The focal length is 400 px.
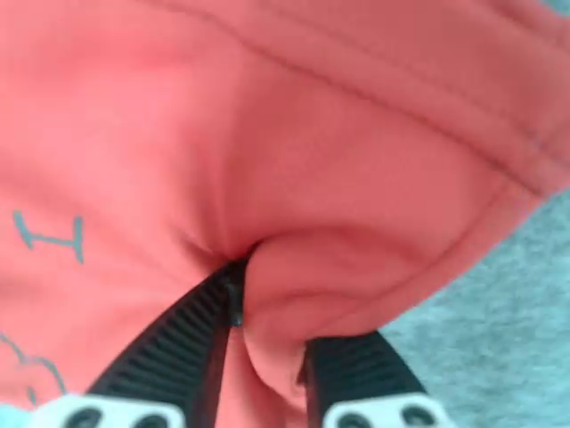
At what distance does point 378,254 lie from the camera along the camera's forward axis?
0.355 feet

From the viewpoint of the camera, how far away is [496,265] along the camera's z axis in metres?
0.116

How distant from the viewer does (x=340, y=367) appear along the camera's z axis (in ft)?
0.295

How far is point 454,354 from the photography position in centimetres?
13.6

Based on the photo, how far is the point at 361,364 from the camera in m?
0.090

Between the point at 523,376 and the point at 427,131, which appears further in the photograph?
the point at 523,376

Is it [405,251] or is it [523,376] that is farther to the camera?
[523,376]

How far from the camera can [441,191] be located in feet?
0.330

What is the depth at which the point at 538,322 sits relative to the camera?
0.419ft

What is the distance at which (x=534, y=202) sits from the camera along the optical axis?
10.1 centimetres

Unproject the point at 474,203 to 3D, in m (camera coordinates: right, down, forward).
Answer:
(0.045, -0.003, 0.101)

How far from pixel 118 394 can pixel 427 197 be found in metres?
0.082

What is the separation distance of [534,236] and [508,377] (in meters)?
0.062

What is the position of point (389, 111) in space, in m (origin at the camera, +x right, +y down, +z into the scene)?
(0.023, -0.025, 0.097)

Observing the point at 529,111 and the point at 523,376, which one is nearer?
the point at 529,111

